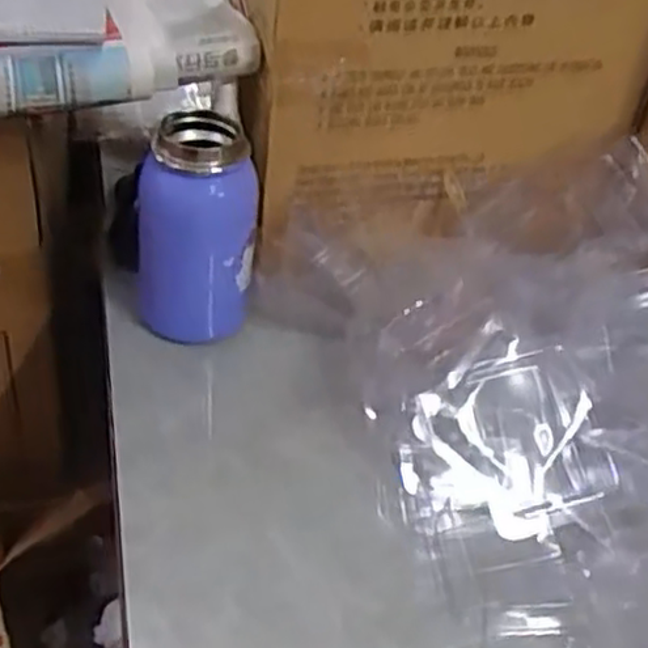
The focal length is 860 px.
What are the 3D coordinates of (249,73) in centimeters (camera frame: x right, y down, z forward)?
(-5.0, -16.7, 57.1)

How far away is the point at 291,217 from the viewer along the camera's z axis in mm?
615

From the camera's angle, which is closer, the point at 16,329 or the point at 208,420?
the point at 208,420

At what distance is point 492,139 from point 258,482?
0.988ft

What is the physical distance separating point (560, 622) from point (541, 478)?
0.075 m

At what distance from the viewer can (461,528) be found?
18.91 inches

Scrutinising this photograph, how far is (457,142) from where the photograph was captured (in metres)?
0.623

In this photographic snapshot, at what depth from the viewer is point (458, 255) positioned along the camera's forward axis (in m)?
0.578

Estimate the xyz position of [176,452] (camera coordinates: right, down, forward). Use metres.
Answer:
(-0.089, 0.077, 0.512)

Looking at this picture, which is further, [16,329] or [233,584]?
[16,329]

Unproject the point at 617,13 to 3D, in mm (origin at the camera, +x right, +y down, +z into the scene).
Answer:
(195, -208, 595)

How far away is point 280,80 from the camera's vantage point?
0.571 meters

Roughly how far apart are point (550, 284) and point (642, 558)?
0.616 ft

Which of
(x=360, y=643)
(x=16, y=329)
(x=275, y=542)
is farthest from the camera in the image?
(x=16, y=329)

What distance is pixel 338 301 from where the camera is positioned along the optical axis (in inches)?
23.19

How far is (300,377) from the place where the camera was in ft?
1.843

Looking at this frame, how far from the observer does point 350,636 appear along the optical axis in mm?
433

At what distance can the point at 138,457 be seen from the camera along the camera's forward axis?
50.5 cm

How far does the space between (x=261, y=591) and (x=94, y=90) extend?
1.026 ft

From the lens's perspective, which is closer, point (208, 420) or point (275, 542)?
point (275, 542)

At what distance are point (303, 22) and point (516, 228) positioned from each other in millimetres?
229

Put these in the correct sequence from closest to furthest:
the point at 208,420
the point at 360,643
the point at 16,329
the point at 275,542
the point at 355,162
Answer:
the point at 360,643, the point at 275,542, the point at 208,420, the point at 355,162, the point at 16,329

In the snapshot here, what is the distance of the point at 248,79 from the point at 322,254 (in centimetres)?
12.9
